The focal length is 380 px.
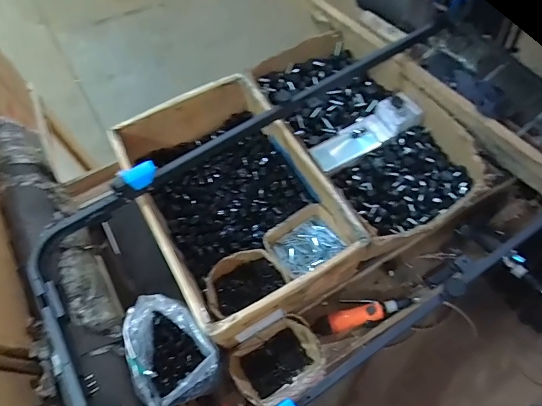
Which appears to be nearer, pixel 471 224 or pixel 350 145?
pixel 471 224

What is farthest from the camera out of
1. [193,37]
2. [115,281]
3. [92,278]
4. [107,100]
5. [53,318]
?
[107,100]

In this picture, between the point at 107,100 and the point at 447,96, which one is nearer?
the point at 447,96

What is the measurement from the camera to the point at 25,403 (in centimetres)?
61.8

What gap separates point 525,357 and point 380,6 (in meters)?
1.24

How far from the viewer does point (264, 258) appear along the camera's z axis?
82.1 centimetres

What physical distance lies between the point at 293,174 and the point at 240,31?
4.206 ft

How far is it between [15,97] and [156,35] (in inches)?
42.17

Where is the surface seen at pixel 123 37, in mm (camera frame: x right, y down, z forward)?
(-785, -885, 2071)

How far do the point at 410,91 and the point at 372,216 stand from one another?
364 millimetres

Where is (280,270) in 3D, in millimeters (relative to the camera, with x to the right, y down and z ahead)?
(20, 141, 784)

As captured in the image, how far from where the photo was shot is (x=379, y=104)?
969mm

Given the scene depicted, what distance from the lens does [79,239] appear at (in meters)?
0.74

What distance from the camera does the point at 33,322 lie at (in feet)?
2.18

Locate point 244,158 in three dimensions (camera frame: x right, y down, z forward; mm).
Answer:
(-65, -110, 947)

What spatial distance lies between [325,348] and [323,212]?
0.998 feet

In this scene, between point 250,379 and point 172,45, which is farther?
point 172,45

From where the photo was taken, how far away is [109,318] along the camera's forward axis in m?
0.67

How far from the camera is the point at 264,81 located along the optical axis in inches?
40.21

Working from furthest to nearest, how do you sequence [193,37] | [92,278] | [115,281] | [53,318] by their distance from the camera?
1. [193,37]
2. [115,281]
3. [92,278]
4. [53,318]

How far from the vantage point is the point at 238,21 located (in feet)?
6.34

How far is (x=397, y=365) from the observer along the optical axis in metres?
1.38

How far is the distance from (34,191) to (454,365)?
129.6 centimetres
